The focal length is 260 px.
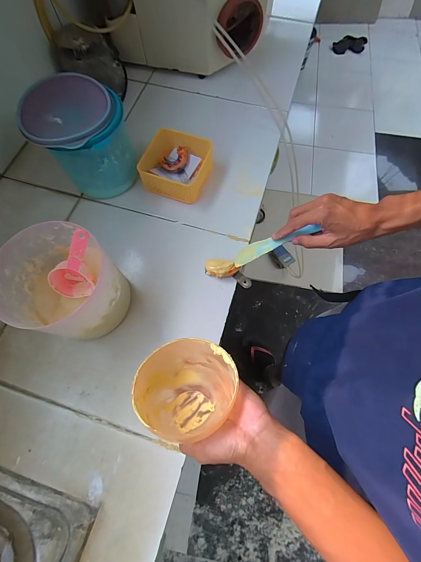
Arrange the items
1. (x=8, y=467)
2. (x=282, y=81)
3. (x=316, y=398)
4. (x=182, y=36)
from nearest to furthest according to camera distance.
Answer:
(x=316, y=398)
(x=8, y=467)
(x=182, y=36)
(x=282, y=81)

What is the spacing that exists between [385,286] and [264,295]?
0.983m

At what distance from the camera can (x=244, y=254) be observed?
0.450m

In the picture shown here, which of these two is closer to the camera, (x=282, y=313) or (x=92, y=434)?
(x=92, y=434)

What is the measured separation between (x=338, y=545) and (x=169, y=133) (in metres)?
0.682

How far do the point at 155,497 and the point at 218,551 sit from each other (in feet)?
3.125

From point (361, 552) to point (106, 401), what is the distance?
0.379 m

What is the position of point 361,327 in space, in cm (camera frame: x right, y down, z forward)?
(18.6, 5.7, 31.9)

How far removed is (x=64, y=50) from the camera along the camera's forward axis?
63.1 centimetres

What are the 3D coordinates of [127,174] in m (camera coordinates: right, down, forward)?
(-0.183, -0.236, 0.570)

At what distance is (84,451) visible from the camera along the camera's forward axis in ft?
1.377

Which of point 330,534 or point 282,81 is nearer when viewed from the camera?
point 330,534

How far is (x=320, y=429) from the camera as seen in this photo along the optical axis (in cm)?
31.7

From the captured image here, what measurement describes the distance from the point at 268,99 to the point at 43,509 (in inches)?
37.79

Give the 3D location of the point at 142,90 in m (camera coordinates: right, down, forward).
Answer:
(-0.190, -0.531, 0.720)

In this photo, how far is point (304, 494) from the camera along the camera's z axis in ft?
0.796

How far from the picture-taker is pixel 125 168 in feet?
1.828

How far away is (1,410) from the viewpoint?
445 mm

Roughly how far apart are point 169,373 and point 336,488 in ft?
0.737

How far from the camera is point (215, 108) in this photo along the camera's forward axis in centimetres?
69.8

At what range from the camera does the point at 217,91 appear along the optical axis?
2.285ft

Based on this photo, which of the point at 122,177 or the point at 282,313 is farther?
the point at 282,313

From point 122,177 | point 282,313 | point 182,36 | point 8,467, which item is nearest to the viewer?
point 8,467
